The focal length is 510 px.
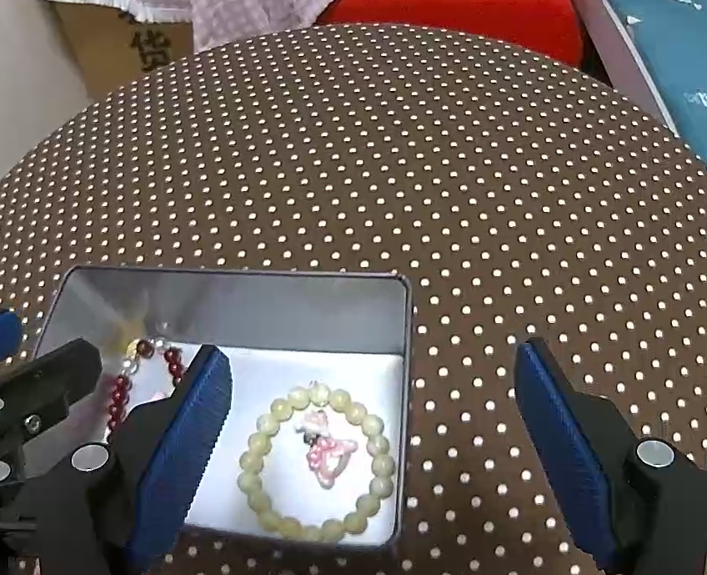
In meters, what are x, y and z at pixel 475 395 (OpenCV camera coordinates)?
(0.054, 0.049, 0.223)

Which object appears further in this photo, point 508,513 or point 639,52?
point 639,52

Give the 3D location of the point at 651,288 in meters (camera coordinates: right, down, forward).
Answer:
(0.157, 0.004, 0.241)

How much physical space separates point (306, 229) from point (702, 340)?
0.730ft

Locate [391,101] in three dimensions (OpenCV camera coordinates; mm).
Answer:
(26, -129, 343)

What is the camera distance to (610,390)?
0.215 metres

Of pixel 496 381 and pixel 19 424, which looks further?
pixel 496 381

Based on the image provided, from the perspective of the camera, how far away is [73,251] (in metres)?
0.295

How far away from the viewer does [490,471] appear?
20.4 cm

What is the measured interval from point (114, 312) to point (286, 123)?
0.599 ft

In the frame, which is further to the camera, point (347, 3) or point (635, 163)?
point (347, 3)

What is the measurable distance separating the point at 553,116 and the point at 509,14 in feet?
3.436

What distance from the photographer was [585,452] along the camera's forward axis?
0.261 ft

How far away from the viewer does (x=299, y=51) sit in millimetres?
390

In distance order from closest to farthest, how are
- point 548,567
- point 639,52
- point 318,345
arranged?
point 548,567, point 318,345, point 639,52

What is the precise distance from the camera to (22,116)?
2.843 feet

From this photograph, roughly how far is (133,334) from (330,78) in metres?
0.235

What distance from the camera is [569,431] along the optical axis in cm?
8.6

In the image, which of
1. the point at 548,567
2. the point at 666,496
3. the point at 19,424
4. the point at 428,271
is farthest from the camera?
the point at 428,271

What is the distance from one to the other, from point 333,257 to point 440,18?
115.3cm

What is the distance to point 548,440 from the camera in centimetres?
9.6

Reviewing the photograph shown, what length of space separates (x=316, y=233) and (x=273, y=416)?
0.354 feet

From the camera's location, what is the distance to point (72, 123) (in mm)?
374
